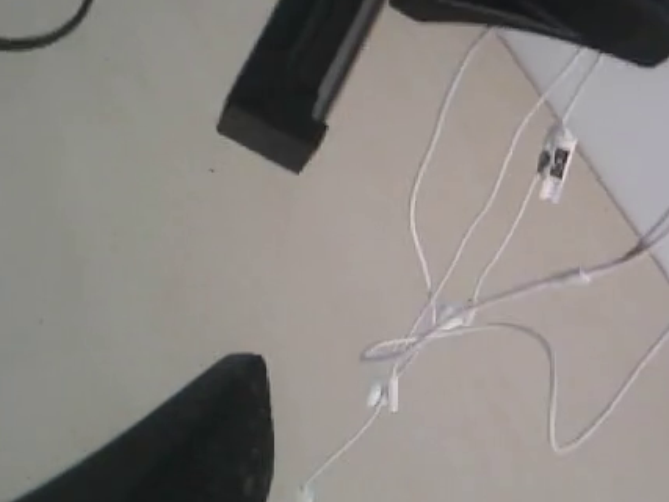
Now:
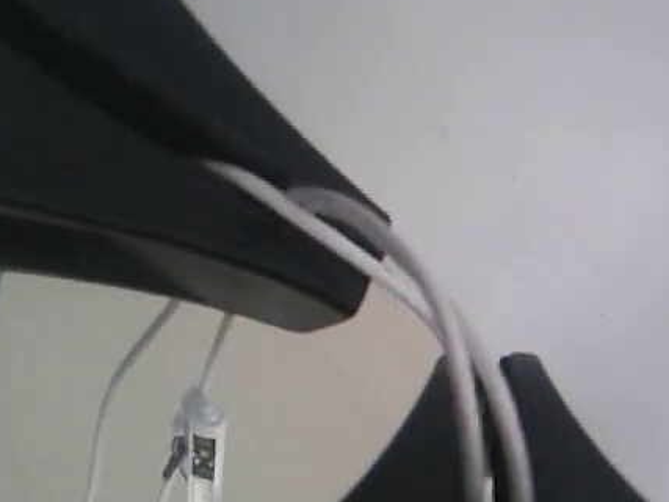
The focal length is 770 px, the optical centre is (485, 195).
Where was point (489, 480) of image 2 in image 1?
moved
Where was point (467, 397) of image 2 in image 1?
moved
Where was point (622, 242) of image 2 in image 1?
out of view
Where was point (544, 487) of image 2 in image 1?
on the gripper
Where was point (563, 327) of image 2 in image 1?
out of view
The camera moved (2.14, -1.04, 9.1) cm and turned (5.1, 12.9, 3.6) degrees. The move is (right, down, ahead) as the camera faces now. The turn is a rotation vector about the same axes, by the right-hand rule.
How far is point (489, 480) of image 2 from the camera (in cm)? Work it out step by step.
In image 1: it moved, so can't triangulate
Depth ~ 11.2 cm
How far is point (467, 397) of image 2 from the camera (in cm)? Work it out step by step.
In image 1: it moved, so can't triangulate
Depth ~ 10.0 cm
